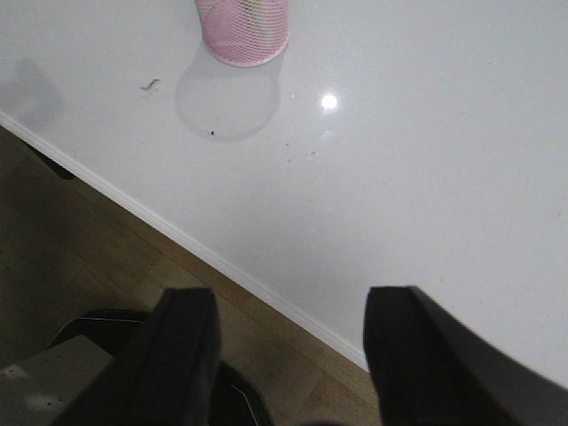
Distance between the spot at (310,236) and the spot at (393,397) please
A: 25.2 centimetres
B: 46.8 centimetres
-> A: 25.2 centimetres
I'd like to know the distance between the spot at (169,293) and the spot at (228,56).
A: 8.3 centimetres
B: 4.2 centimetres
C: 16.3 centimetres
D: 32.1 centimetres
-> D: 32.1 centimetres
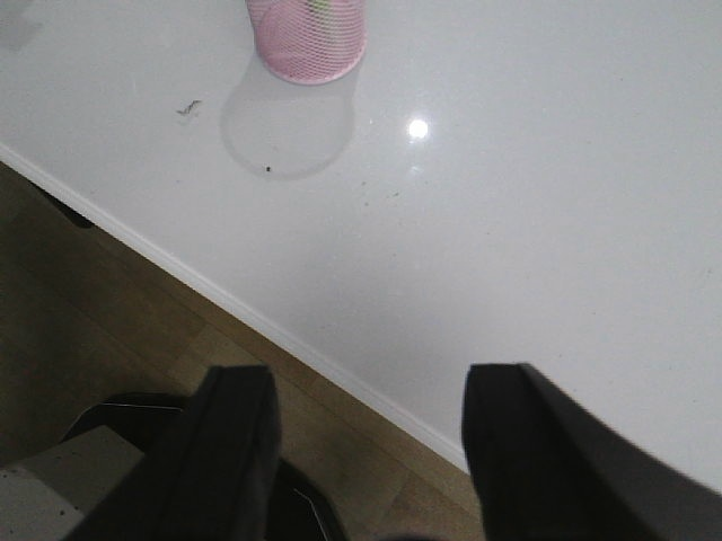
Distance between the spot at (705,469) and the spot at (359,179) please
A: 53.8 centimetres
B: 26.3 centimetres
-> B: 26.3 centimetres
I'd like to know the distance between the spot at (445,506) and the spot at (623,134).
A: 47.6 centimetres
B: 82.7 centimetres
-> B: 82.7 centimetres
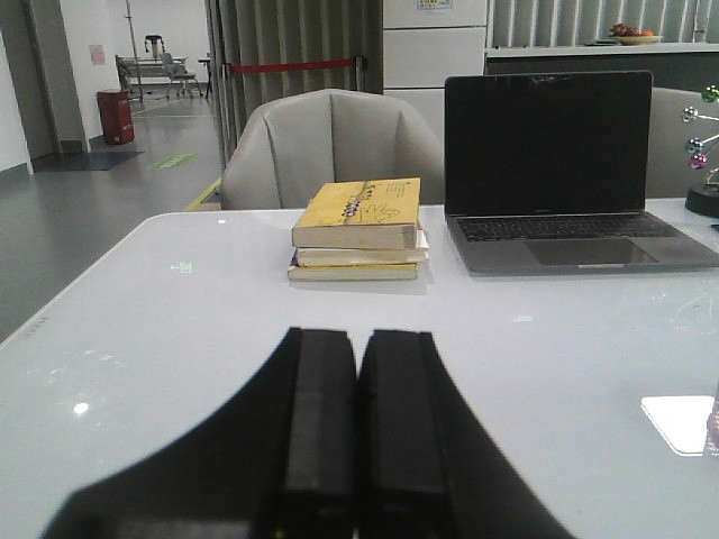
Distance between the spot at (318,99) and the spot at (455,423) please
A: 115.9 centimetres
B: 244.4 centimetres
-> A: 115.9 centimetres
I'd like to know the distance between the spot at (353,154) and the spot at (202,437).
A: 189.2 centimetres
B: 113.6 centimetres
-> B: 113.6 centimetres
